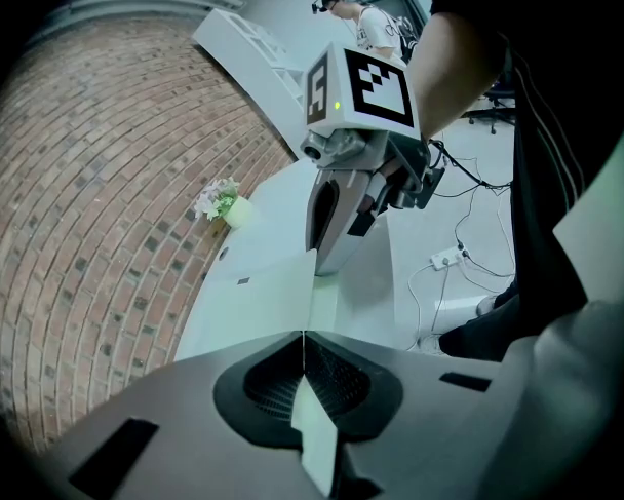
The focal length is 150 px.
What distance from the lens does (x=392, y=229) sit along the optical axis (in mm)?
988

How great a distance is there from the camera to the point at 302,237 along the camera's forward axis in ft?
1.079

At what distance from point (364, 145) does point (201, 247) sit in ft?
2.167

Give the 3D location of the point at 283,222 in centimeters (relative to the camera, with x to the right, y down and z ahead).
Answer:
(-7.6, -7.5, 40.8)

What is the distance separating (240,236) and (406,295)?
860mm

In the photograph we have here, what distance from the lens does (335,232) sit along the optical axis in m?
0.128

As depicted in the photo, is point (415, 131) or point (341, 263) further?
point (341, 263)

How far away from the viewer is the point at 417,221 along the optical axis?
36.04 inches

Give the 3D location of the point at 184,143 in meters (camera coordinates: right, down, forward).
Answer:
(-0.571, -0.491, 0.492)

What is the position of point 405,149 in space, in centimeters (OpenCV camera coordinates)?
(6.6, -7.0, 8.8)

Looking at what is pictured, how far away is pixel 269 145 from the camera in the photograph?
99.2 centimetres

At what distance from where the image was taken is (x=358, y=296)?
0.193 metres

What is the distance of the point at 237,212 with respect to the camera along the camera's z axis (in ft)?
1.812

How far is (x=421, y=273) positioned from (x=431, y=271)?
0.059 m

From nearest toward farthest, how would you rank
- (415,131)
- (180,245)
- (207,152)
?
(415,131) → (180,245) → (207,152)

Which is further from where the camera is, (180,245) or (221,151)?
(221,151)

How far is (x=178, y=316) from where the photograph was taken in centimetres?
41.5

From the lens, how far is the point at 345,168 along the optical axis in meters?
0.123

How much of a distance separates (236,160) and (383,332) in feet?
3.178

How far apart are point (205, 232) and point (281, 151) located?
0.925 m

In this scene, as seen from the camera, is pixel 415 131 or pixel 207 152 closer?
pixel 415 131

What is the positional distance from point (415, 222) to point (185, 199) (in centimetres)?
126.6

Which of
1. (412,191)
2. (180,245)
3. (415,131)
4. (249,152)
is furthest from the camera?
(249,152)
